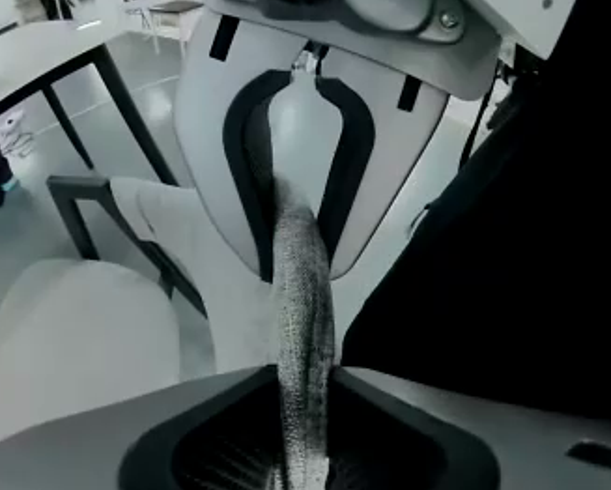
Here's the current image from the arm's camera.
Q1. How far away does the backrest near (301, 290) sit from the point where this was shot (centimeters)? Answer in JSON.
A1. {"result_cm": 9.2}

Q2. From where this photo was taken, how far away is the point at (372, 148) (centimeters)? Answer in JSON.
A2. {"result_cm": 10.7}

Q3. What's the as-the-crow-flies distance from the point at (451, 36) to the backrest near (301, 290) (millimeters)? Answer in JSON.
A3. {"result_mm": 107}

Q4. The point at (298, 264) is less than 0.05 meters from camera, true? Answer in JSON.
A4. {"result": false}

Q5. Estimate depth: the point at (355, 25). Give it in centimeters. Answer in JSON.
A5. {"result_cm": 8.4}

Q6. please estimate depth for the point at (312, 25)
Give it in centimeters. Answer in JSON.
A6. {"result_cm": 8.6}

